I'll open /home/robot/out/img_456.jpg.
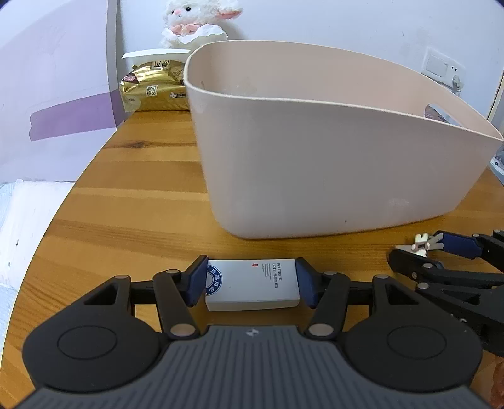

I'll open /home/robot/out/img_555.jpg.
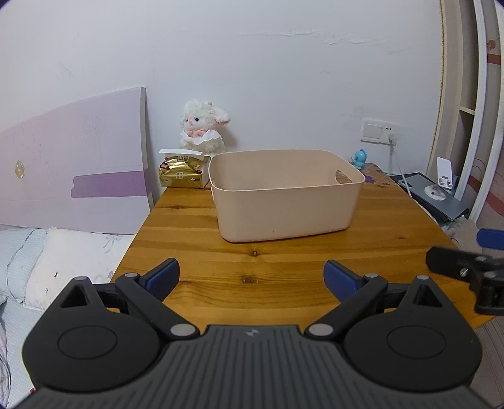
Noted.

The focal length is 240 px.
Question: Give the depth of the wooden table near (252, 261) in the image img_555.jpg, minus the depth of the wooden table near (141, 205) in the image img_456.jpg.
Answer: 7.6 inches

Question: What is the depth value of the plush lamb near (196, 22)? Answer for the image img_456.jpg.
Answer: 13.0 inches

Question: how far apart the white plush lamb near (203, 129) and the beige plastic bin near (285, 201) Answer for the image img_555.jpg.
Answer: 16.7 inches

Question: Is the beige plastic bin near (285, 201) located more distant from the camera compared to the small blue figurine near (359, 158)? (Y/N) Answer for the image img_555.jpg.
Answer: N

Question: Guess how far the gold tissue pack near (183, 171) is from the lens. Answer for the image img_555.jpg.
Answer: 24.7 inches

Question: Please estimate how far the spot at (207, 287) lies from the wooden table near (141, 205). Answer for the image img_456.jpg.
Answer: 4.7 inches

